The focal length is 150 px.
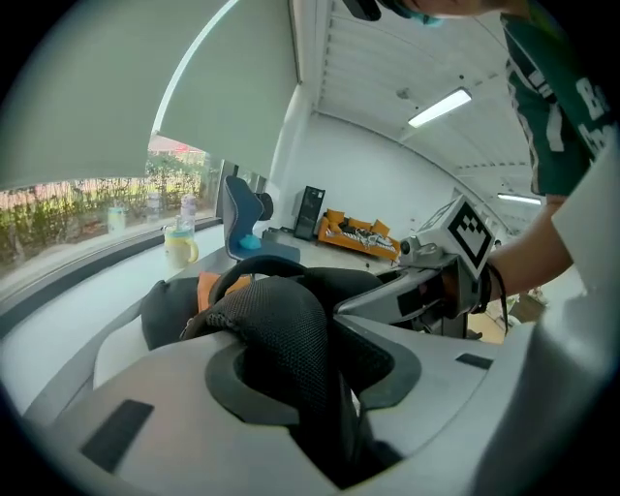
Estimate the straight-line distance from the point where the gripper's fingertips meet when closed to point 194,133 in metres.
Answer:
1.013

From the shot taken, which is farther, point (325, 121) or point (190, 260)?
point (325, 121)

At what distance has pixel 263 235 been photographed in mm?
1947

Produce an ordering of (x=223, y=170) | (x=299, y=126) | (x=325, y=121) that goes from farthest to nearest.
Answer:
(x=325, y=121)
(x=299, y=126)
(x=223, y=170)

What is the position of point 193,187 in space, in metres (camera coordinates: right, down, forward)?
(-0.920, -0.462, 0.940)

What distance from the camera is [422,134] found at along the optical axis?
230.0 centimetres

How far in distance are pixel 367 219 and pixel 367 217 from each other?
0.048 m

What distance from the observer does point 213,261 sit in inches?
31.62

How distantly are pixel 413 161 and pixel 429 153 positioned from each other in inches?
21.97

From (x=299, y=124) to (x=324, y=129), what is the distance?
1205mm

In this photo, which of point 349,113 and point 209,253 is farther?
point 349,113

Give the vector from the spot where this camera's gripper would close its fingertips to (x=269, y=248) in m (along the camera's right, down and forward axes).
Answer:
(-0.277, -0.032, 0.872)

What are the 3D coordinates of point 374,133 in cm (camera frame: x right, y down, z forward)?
(156.5, -269.4, 282.4)

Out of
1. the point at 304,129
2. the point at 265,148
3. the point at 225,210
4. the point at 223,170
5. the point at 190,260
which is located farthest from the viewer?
the point at 304,129

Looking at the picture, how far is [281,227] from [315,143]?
82.79 inches

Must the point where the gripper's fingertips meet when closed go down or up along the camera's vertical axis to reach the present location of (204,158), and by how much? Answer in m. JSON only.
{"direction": "up", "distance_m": 0.753}

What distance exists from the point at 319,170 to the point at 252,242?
2.848 meters

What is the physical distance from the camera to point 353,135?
2.858 metres

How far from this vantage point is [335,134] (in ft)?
9.381

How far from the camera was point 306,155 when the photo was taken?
9.862 ft

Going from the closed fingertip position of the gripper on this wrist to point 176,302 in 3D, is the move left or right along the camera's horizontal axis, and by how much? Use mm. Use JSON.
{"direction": "left", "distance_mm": 447}

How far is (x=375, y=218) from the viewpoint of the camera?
134.21 inches

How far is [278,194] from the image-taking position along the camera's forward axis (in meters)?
2.223

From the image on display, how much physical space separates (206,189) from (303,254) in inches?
64.50

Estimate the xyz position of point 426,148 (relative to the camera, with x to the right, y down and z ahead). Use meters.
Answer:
(2.995, -2.468, 2.711)

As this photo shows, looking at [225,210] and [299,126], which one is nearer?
[225,210]

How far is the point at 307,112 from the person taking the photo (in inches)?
87.60
